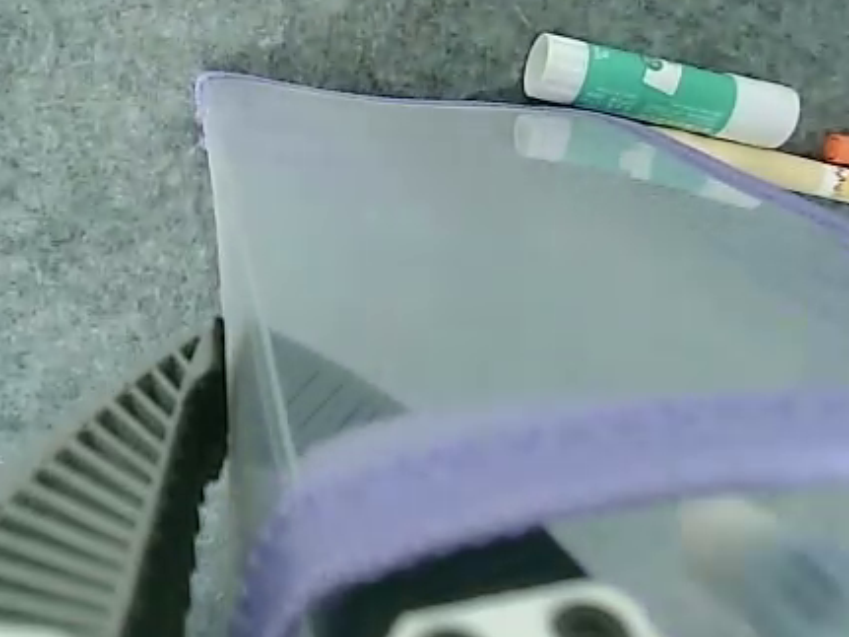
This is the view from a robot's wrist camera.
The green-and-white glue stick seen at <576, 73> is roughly 1.8 centimeters across.
